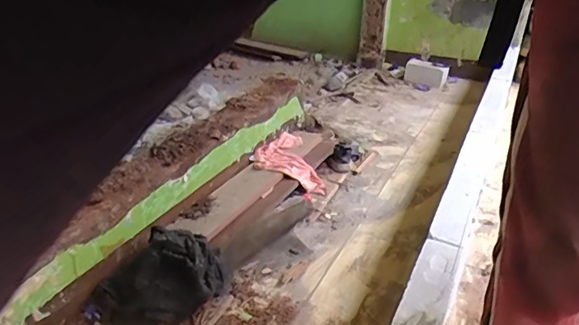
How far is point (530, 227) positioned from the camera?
1.835 ft

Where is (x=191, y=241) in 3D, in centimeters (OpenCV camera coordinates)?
(-21.8, 17.6, 106.3)

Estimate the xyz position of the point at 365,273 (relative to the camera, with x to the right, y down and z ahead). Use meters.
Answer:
(0.193, 0.281, 1.212)

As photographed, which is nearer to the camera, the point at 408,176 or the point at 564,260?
the point at 564,260

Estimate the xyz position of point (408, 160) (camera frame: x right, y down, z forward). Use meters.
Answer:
(0.453, -0.008, 1.824)

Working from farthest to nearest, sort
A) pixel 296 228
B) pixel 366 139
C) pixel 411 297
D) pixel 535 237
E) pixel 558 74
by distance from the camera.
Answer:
pixel 366 139, pixel 296 228, pixel 411 297, pixel 535 237, pixel 558 74

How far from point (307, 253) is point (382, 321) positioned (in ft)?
0.946

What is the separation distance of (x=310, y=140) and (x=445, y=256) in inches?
35.59

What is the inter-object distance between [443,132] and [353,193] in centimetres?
64.9

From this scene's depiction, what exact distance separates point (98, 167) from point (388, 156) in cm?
173.9

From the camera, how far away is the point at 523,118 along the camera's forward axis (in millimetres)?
578

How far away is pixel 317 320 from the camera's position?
1.061 meters

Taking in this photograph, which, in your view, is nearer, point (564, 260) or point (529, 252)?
point (564, 260)

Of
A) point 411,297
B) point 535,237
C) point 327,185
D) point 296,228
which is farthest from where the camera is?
point 327,185

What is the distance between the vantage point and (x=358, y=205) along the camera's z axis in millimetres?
1508

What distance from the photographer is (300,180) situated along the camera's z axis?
150.7 centimetres

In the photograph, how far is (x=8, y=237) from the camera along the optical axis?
0.479ft

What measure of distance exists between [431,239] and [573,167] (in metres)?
0.511

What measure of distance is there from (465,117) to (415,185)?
0.615 meters

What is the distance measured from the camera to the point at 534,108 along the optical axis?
0.521m

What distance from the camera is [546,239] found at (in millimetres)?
531

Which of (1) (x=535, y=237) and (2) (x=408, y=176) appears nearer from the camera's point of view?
(1) (x=535, y=237)

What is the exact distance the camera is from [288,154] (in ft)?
5.339
